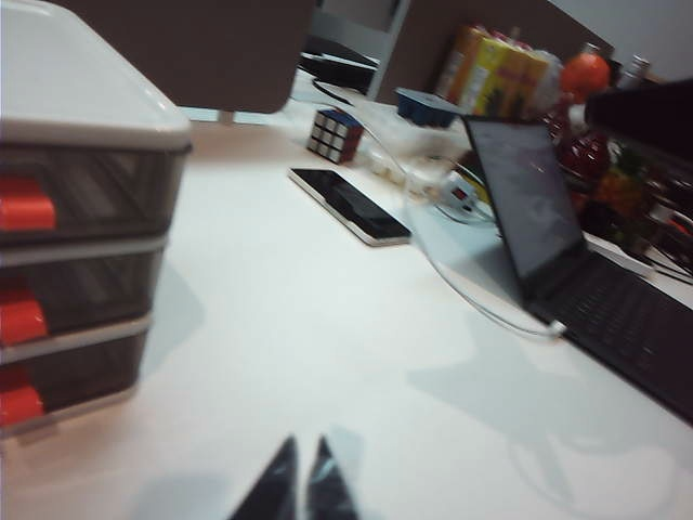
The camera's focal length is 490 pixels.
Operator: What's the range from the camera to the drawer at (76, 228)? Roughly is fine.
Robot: 20 cm
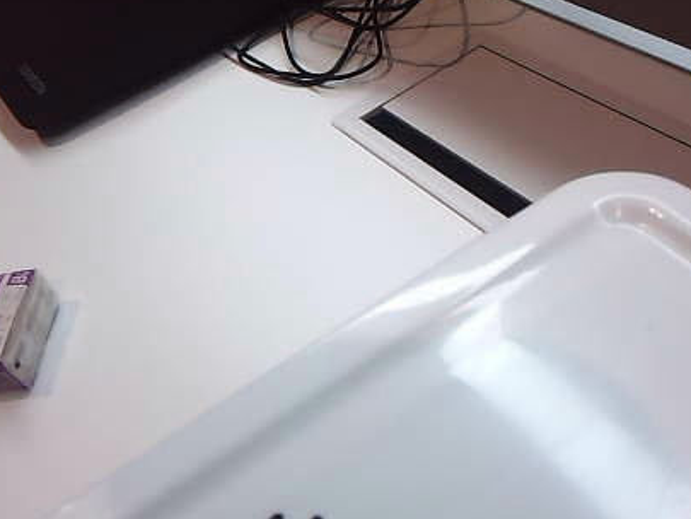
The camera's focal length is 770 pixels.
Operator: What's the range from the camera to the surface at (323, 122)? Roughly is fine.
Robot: 45 cm
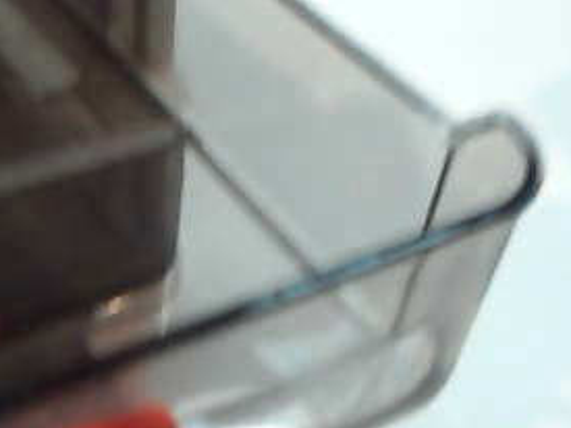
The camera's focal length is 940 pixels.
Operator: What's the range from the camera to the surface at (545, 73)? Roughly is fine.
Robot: 34 cm
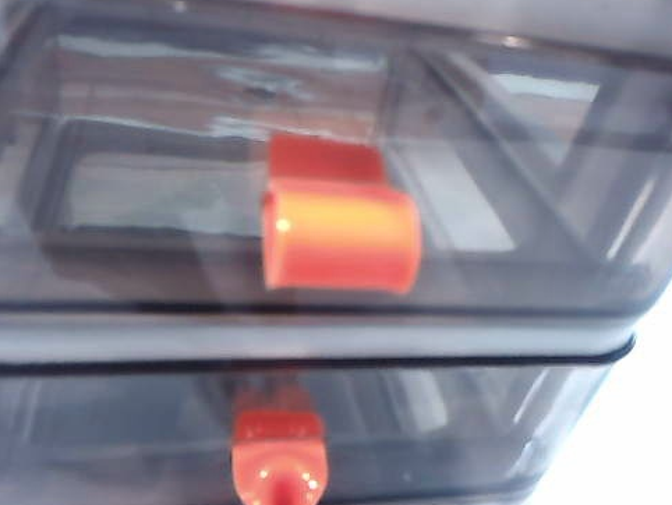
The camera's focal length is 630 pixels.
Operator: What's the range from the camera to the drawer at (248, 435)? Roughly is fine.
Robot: 10 cm
